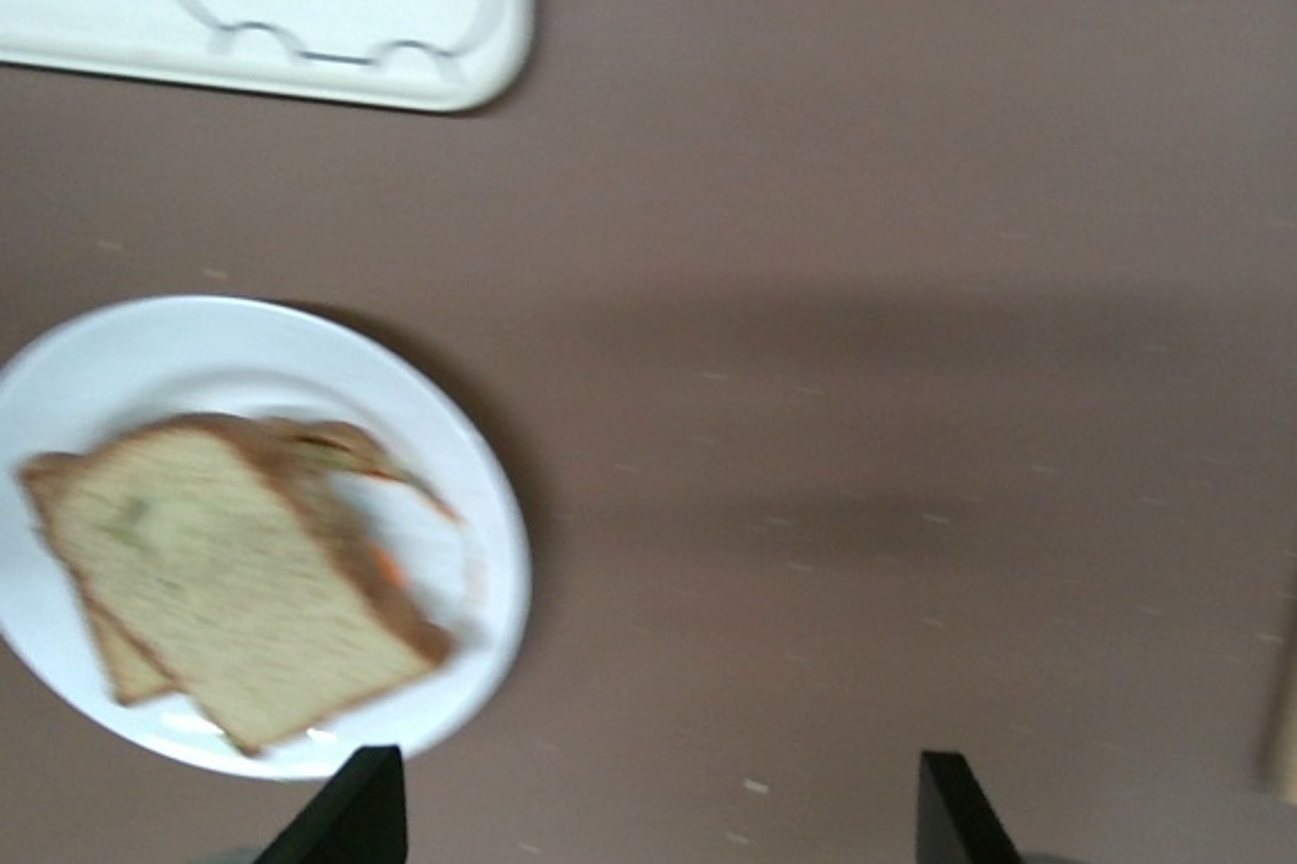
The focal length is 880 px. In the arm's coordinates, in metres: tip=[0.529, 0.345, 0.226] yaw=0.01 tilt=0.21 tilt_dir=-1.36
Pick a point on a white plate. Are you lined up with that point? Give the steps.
White plate: at (131, 362)
Spot straight below the gripper: (674, 420)
Error right in the picture ≈ -0.214 m
Error up in the picture ≈ 0.037 m
Picture right, in the arm's axes = (cos(yaw), sin(yaw)) = (cos(0.01), sin(0.01)) = (1.000, 0.010)
Picture up, in the arm's axes = (-sin(yaw), cos(yaw)) = (-0.010, 1.000)
Move = error right × picture right + error up × picture up = -0.214 × (1.000, 0.010) + 0.037 × (-0.010, 1.000) = (-0.214, 0.035) m
Goal = tip + move = (0.529, 0.345) + (-0.214, 0.035) = (0.315, 0.380) m
Length of the move = √((-0.214)² + 0.035²) = 0.217 m
Lined up (within 0.02 m)? 0.217 ≥ 0.02, so no
